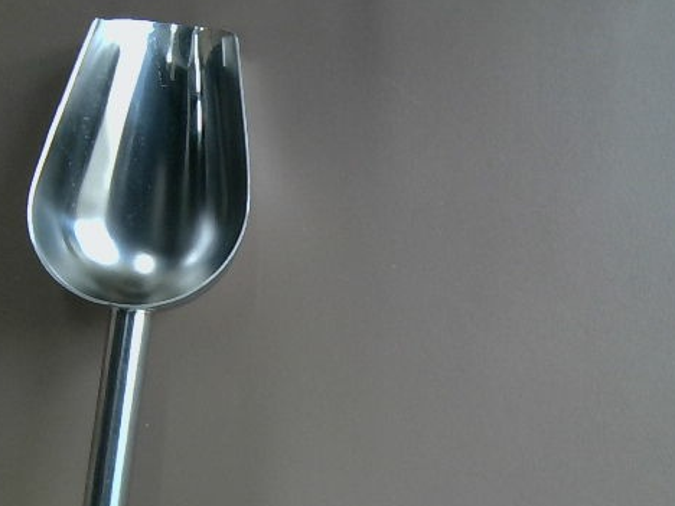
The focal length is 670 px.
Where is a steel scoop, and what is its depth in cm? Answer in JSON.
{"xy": [149, 176], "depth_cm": 31.1}
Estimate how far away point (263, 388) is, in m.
0.337
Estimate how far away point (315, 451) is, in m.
0.338
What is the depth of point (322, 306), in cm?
33.6
